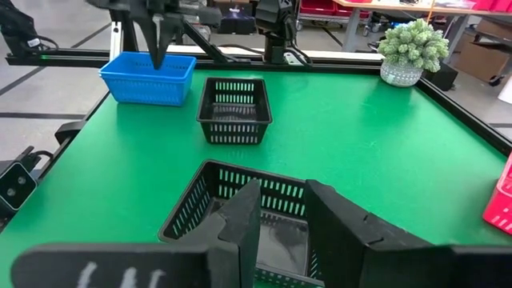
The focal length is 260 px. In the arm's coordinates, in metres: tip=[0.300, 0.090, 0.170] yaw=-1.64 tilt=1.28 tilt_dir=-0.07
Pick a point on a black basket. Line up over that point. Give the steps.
Black basket: pixel (234, 114)
Spot straight below the gripper: below the picture
Offset right in the picture: about -0.055 m
Offset up in the picture: about 0.340 m
Picture right, in the arm's axes = (cos(yaw), sin(yaw)) = (cos(-1.64), sin(-1.64)) = (-0.069, -0.998)
Picture up, in the arm's axes = (-sin(yaw), cos(yaw)) = (0.998, -0.069)
Move = offset right * picture right + offset up * picture up = -0.055 * (-0.069, -0.998) + 0.340 * (0.998, -0.069) = (0.343, 0.031) m
New position = tip + move = (0.300, 0.090) + (0.343, 0.031) = (0.643, 0.121) m
Distance to move = sqrt(0.343^2 + 0.031^2) = 0.344 m
Lined up before moving (within 0.02 m)? 0.344 >= 0.02, so no
